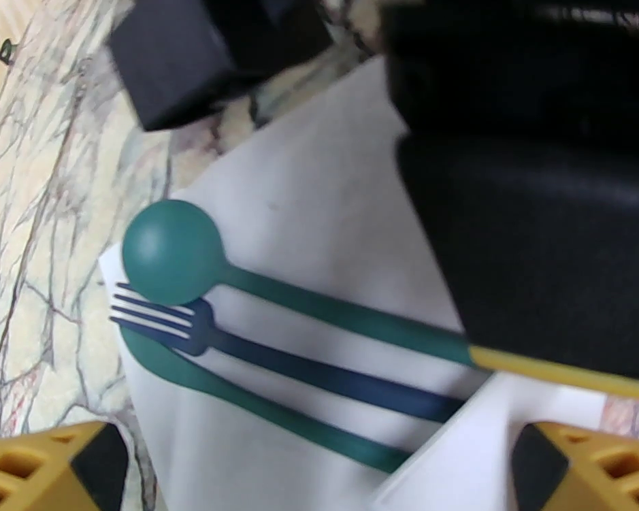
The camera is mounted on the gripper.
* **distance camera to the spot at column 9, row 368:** 9.6 inches.
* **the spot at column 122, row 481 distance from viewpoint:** 3.7 inches.
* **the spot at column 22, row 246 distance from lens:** 10.1 inches.
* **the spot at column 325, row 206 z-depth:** 6.0 inches.
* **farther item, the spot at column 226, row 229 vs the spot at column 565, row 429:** The spot at column 226, row 229.
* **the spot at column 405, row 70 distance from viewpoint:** 2.4 inches.
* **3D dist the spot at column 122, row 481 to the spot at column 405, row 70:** 4.2 inches.
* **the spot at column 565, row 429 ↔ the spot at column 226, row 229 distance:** 5.3 inches.
